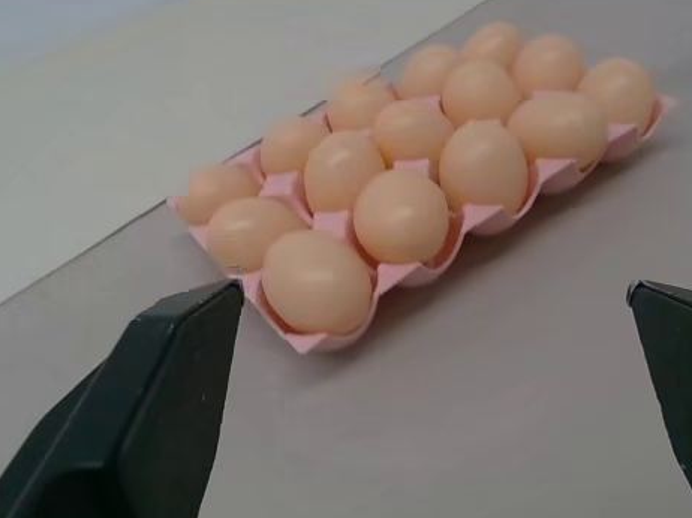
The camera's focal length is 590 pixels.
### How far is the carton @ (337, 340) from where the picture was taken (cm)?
Approx. 22.8 cm.

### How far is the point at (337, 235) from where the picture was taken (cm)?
Approx. 24.9 cm.

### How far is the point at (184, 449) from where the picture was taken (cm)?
Approx. 7.6 cm.

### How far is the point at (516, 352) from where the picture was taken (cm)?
Approx. 22.3 cm.

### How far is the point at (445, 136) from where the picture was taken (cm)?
Approx. 27.8 cm.

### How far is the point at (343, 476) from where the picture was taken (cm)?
Approx. 20.0 cm.

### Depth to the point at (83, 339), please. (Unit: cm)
Approx. 28.1 cm.

